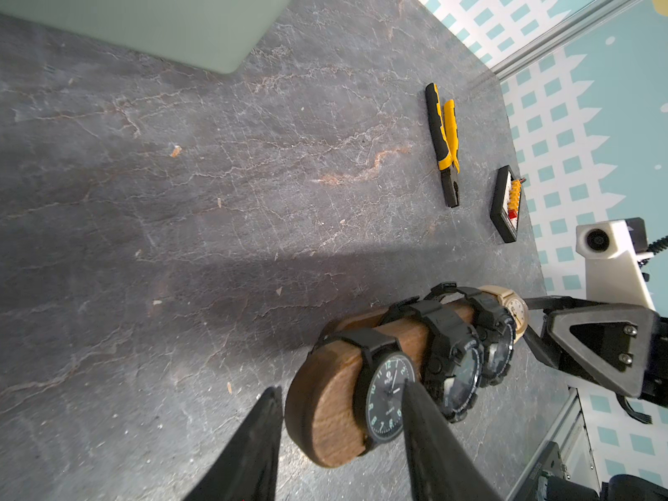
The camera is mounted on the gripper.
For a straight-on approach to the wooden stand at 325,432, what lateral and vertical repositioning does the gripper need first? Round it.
I'd say 1 cm left and 3 cm down.
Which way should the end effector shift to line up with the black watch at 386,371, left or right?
Looks like right.
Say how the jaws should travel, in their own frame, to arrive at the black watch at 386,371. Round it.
Move 2 cm right, 2 cm down and 3 cm forward.
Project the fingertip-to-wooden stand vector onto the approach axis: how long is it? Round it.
That'd be 1 cm.
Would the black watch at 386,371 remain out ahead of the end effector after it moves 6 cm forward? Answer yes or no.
no
